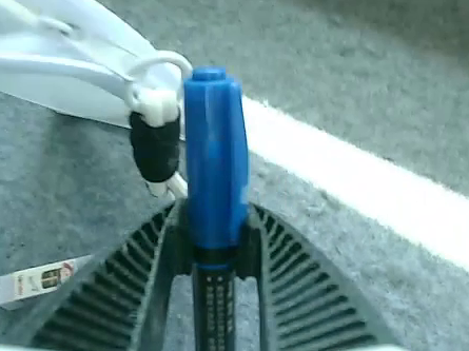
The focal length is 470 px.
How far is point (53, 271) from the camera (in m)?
0.260
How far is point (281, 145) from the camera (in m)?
0.323
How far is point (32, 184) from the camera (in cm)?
30.4
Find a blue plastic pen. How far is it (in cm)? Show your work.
Pixel: (217, 151)
Edge pixels: (189, 223), (245, 221)
Span in the image = √((245 − 189)² + (223 − 221)²) = 56 px
Physical span ≈ 1.4 cm
Depth = focal length × physical span ÷ span in the image = 470 × 1.4 ÷ 56 = 11.8 cm
